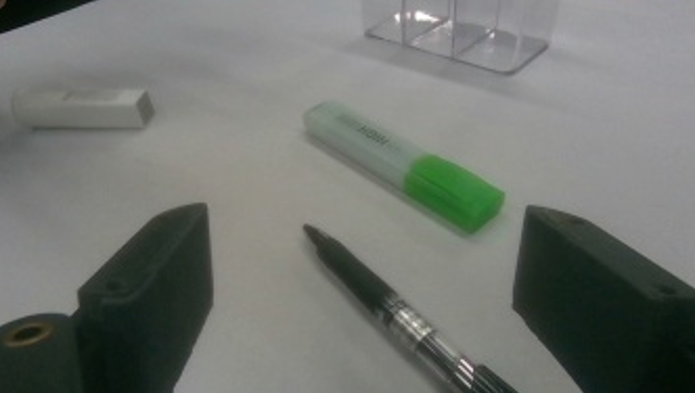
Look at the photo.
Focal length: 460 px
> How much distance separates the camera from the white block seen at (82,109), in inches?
Roughly 11.1 in
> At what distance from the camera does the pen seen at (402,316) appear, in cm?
Roughly 16.3 cm
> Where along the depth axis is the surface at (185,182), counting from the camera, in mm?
Roughly 245 mm
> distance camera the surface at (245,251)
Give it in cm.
Roughly 20.4 cm
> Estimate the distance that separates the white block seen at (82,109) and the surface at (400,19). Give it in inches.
Roughly 8.8 in
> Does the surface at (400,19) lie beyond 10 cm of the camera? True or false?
True
